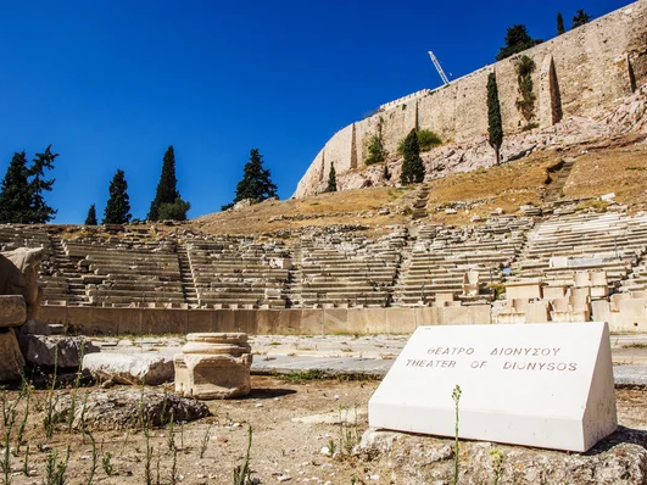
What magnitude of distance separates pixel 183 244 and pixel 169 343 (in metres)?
12.1

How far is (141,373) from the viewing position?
590cm

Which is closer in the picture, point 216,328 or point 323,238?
point 216,328

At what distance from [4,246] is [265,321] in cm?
1006

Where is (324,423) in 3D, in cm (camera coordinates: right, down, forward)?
(1, 144, 413)

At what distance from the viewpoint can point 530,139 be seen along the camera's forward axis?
43.8 meters

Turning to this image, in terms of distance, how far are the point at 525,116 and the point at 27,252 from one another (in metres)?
47.5

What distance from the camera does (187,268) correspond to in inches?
797

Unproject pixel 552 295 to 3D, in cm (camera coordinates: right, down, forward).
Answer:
(589, 136, 1338)

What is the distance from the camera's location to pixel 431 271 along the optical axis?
18652 mm

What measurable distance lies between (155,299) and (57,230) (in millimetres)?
11482

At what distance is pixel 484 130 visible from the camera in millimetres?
50075

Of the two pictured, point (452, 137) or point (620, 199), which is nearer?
point (620, 199)

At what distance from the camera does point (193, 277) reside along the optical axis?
1938 centimetres

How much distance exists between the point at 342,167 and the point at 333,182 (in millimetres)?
10588

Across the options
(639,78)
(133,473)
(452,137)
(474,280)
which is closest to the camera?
(133,473)

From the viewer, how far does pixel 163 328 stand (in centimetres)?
1443

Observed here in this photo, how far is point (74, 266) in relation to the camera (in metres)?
18.4

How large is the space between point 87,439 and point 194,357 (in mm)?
1839

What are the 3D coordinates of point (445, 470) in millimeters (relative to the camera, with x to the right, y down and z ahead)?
(596, 1117, 2542)

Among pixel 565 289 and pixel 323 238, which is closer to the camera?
pixel 565 289

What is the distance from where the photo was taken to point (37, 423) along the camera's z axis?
4.06 m

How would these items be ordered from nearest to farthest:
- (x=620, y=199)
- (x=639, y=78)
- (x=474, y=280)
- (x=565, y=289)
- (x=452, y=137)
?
(x=565, y=289), (x=474, y=280), (x=620, y=199), (x=639, y=78), (x=452, y=137)
